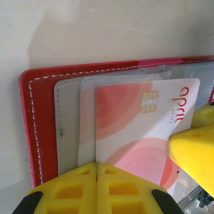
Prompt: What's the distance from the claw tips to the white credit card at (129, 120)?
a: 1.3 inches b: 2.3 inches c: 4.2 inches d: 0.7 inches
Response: a

